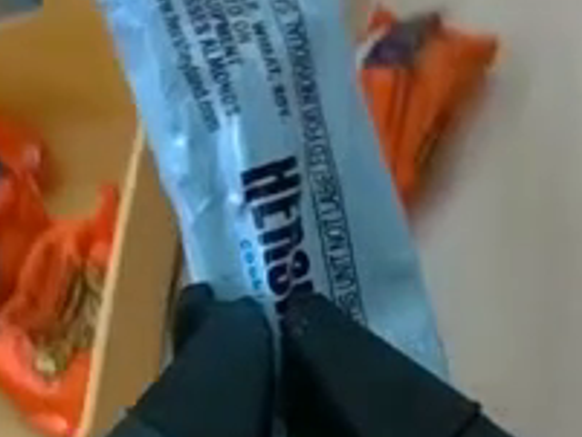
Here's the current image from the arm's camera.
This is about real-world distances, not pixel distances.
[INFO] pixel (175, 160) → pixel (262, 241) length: 13 mm
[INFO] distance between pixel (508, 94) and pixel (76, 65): 146 mm
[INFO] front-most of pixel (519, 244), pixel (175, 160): Pixel (175, 160)
